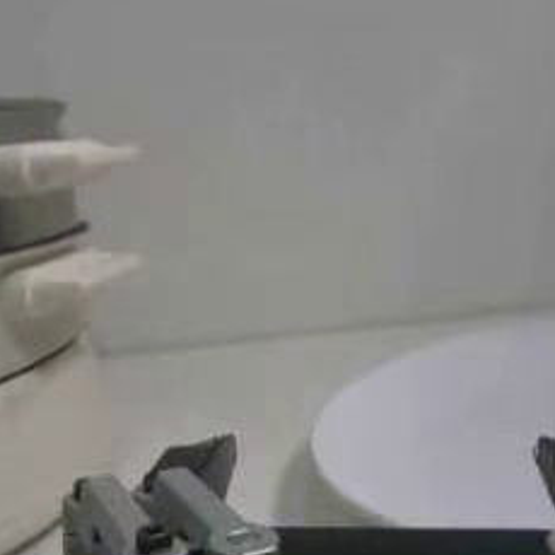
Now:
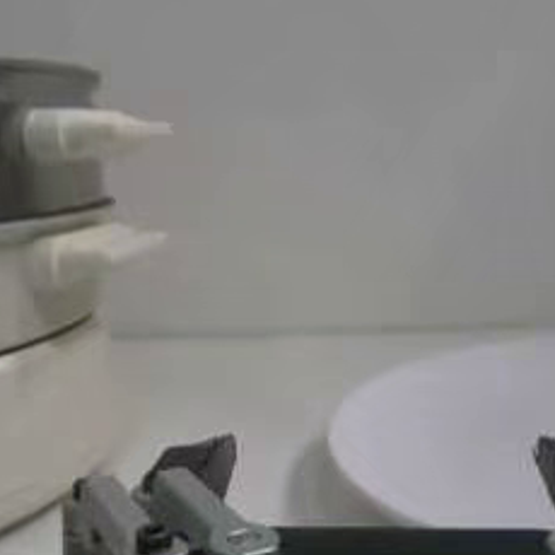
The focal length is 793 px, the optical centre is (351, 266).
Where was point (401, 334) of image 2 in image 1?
[391, 334]
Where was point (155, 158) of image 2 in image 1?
[134, 179]
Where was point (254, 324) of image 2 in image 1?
[245, 335]
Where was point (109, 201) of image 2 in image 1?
[83, 227]
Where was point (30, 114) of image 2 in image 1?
out of view
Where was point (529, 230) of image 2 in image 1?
[509, 221]
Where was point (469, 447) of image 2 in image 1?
[455, 442]
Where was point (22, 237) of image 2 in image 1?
out of view
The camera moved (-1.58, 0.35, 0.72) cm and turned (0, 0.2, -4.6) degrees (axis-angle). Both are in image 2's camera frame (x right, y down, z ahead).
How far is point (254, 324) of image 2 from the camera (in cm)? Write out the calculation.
Match in image 1: (245, 335)
Lens distortion: small
Corrected for the turn = (245, 335) rotated by (0, -0.2, 4.6) degrees = (237, 326)
Shift in x = 237 - 254 = -17 px
Pixels from centre = 237 - 351 = -114 px
Depth = (focal length * move right - pixels from centre * move ahead) / shift = (793 * (-1.58) - (-114) * 0.72) / (-17) = (-1252.94 - (-82.08)) / (-17) = -1170.86 / (-17) = 68.9 cm
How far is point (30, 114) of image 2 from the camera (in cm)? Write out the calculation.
Match in image 1: out of view, so can't triangulate
Estimated depth ≈ 36.4 cm
